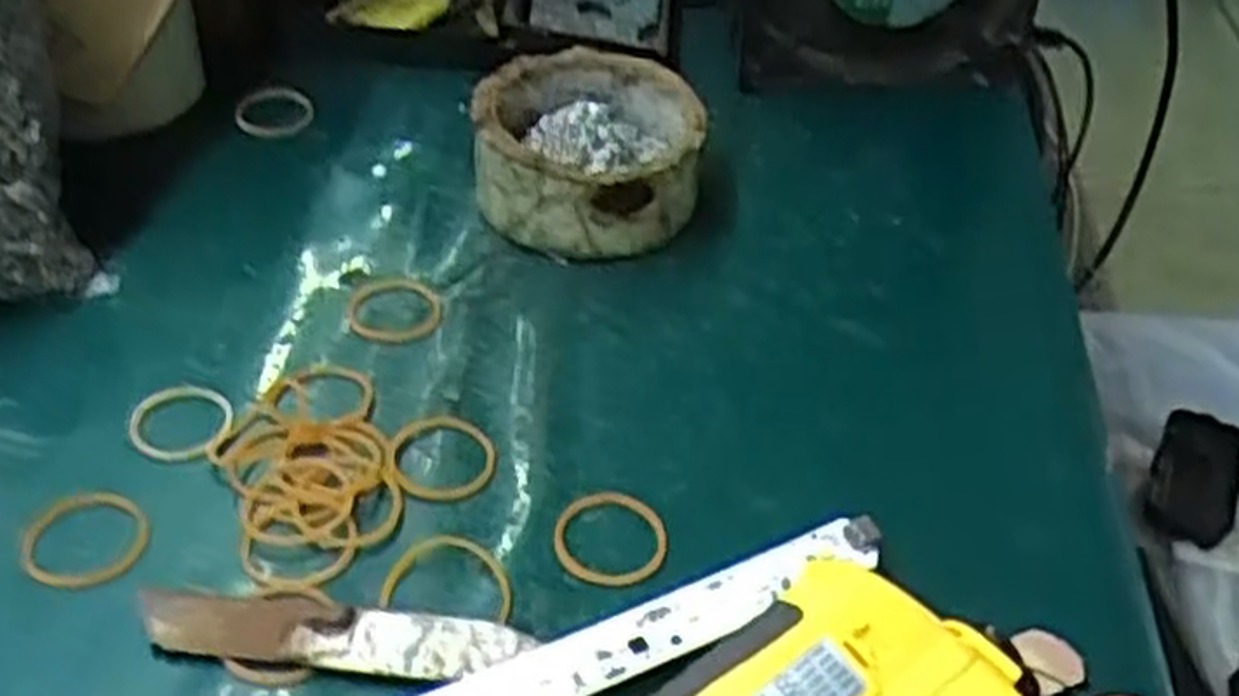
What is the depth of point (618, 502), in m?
0.352
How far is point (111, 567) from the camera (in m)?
0.343
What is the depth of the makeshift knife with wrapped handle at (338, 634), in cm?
32.2
